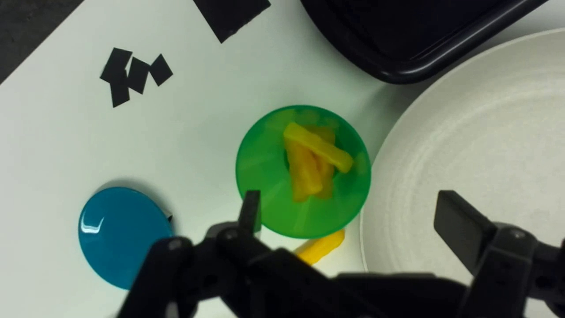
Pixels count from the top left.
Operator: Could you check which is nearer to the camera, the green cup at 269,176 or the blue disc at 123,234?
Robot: The green cup.
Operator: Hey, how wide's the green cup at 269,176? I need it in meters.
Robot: 0.086 meters.
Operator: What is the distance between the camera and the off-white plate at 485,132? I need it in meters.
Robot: 0.229 meters.
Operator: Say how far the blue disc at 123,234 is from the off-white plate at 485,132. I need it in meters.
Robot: 0.309 meters.
